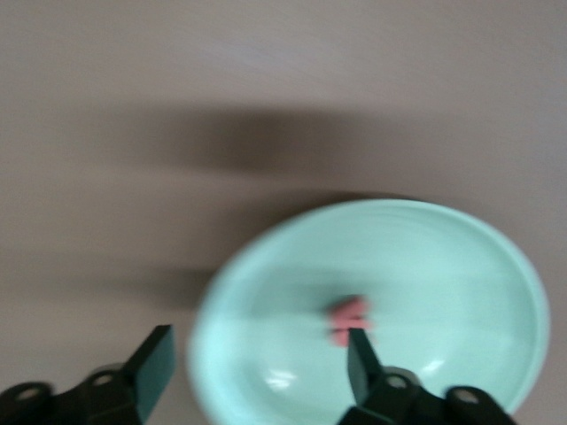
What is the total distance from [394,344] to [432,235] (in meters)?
0.08

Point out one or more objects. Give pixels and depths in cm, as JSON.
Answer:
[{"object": "green plate", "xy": [461, 257], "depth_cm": 19.0}]

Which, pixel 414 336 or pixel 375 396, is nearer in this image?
pixel 375 396

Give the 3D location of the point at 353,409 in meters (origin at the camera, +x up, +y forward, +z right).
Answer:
(-0.052, 0.090, 0.018)

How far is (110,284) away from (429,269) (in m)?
0.19

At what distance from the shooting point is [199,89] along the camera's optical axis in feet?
0.55

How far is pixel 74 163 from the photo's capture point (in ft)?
0.58

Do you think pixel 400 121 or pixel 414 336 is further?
pixel 414 336

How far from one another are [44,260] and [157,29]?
14.4 centimetres

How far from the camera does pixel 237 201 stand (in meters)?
0.18

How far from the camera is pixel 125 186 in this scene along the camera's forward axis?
182 millimetres

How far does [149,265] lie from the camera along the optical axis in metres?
0.20

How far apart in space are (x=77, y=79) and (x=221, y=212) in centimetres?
9.5

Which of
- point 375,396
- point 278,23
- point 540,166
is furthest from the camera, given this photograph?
point 540,166

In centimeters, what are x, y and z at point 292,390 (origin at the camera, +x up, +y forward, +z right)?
(-11.6, 22.3, 0.5)

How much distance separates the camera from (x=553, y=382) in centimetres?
23.0

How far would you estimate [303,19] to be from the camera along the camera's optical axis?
0.16 metres

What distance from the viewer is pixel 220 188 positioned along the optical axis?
7.19 inches
